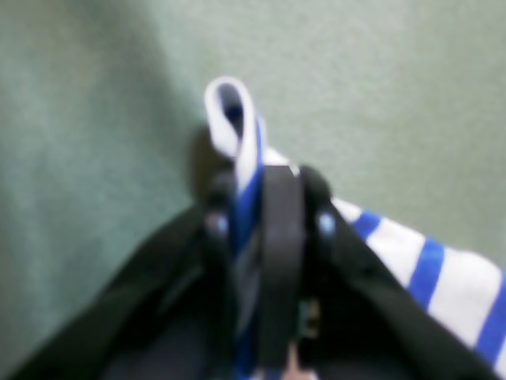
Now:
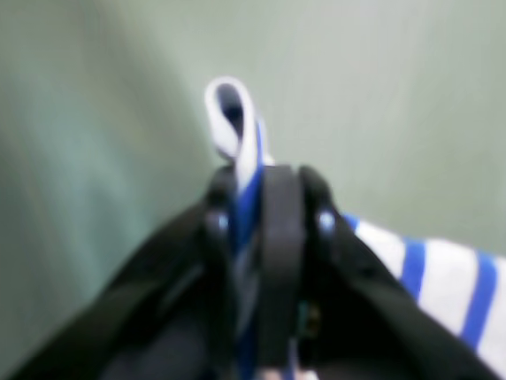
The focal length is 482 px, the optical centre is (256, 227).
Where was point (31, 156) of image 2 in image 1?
out of view
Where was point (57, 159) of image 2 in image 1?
out of view
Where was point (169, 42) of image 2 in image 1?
out of view
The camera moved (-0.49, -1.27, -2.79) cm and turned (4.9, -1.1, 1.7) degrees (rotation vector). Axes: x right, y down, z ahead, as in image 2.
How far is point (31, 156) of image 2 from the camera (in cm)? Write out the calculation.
Match in image 1: out of view, so can't triangulate
Estimated depth ≈ 15.5 cm
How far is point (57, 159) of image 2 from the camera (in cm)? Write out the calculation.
Match in image 1: out of view, so can't triangulate
Estimated depth ≈ 15.5 cm
